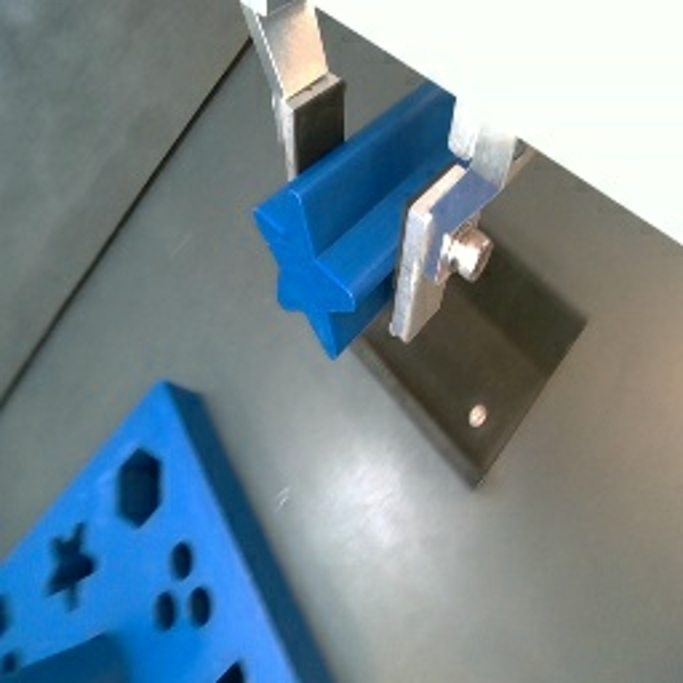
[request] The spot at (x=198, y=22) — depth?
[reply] approximately 401 millimeters
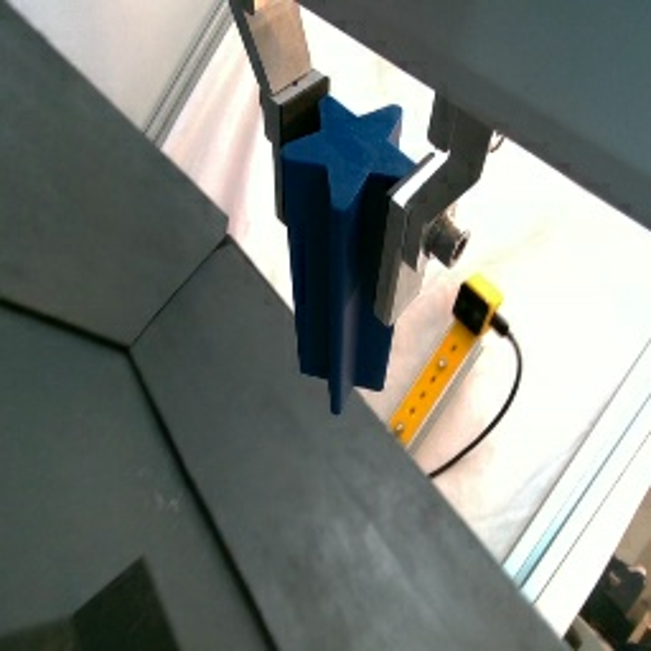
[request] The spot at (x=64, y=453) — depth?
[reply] approximately 298 millimeters
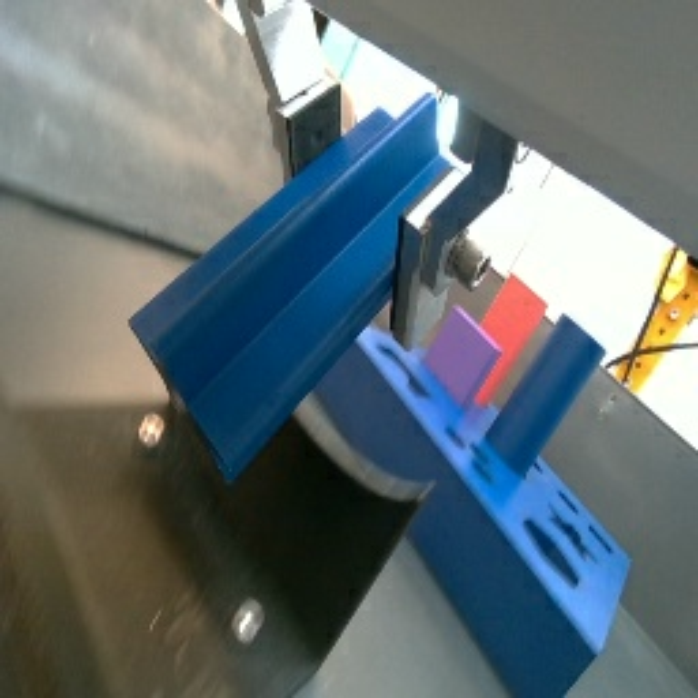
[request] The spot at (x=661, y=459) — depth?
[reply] approximately 465 millimeters
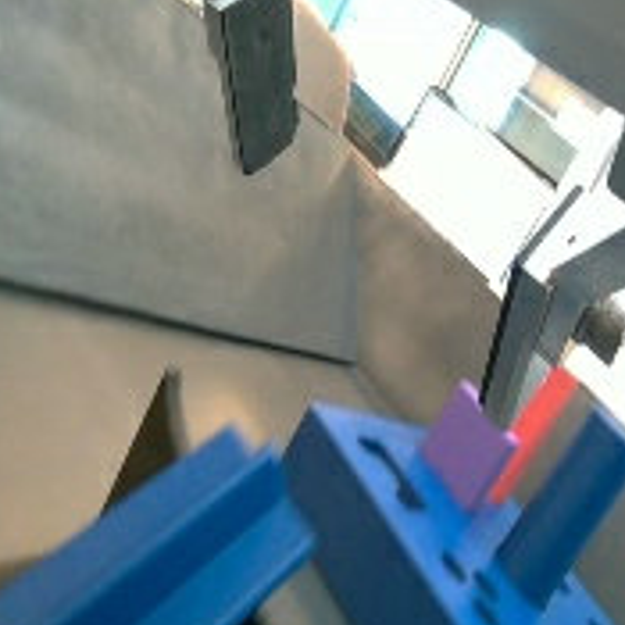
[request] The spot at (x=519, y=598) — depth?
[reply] approximately 339 millimeters
